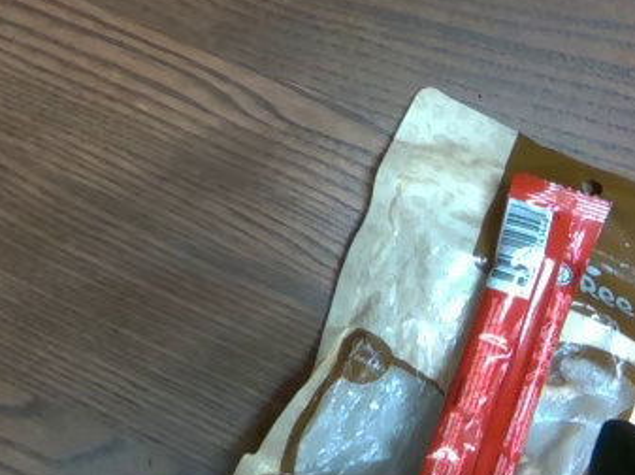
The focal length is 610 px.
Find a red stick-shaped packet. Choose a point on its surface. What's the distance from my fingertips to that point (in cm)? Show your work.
Where the fingertips would meet: at (252, 456), depth ≈ 9.5 cm
Red stick-shaped packet: at (554, 217), depth ≈ 21.2 cm
Forward = object depth − fingertip depth = 21.2 − 9.5 = 11.7 cm
Right of the fingertips ≈ 10.4 cm
Down from the fingertips ≈ -4.1 cm
Distance = √(forward² + right² + down²) = √(11.7² + 10.4² + (-4.1)²) = 16.2 cm
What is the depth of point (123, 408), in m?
0.26
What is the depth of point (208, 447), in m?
0.25
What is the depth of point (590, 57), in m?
0.25
